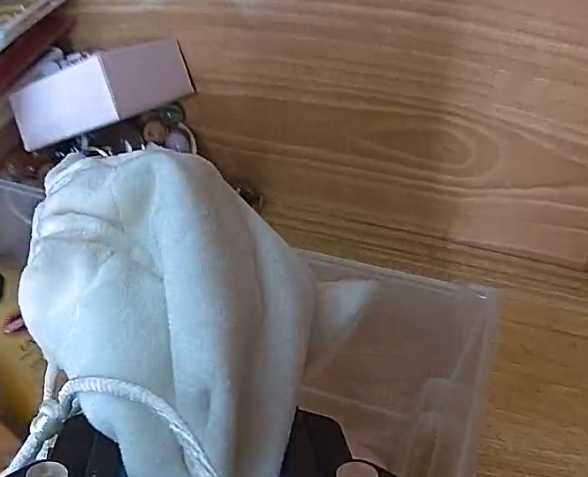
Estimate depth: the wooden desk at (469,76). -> about 25.4 cm
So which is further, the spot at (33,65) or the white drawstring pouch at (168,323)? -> the spot at (33,65)
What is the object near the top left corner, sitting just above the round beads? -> A pale pink box
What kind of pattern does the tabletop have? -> It has a wavy brown wood grain with rounded, looping lines.
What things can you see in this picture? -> A white drawstring pouch, a clear plastic container, a pale pink box, some beads and black gripper parts are seen over a wooden surface.
